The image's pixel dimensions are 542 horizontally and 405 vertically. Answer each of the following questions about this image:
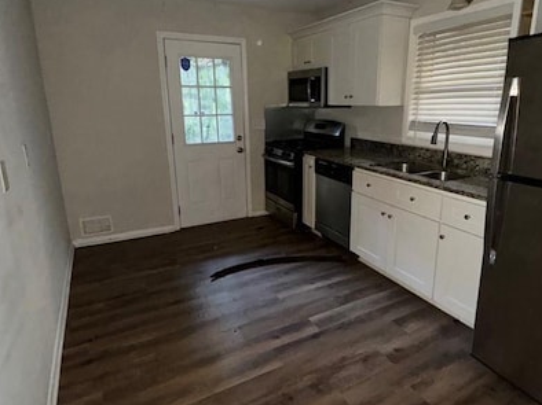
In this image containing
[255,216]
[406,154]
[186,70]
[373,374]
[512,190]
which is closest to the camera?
[512,190]

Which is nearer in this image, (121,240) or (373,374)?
(373,374)

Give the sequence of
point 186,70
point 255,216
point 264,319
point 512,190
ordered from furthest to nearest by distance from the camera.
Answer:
point 255,216 → point 186,70 → point 264,319 → point 512,190

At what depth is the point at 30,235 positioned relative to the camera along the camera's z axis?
1910 millimetres

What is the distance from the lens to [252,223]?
4.28 m

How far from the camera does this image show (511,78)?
156cm

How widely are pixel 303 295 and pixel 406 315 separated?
2.41 feet

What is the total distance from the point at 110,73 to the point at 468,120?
319 centimetres

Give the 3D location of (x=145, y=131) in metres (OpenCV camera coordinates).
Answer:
(-1.26, -0.73, 3.76)

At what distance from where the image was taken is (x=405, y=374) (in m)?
1.92

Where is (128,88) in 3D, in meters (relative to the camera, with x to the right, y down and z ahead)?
(-1.36, -1.11, 3.59)

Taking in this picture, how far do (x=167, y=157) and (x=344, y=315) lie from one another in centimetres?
251

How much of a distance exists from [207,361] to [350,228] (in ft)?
5.45

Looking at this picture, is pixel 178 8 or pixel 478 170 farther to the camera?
pixel 178 8

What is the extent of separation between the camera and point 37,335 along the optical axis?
1.78 meters

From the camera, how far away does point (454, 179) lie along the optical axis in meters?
2.41

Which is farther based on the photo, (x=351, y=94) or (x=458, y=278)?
(x=351, y=94)

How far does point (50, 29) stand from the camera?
323 cm

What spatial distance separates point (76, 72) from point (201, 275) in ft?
7.09

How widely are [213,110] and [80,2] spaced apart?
1494mm

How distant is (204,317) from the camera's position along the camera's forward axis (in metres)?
2.50

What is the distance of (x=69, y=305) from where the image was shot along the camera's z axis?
2716mm

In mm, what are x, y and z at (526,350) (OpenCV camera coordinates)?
(1250, 723, 1698)
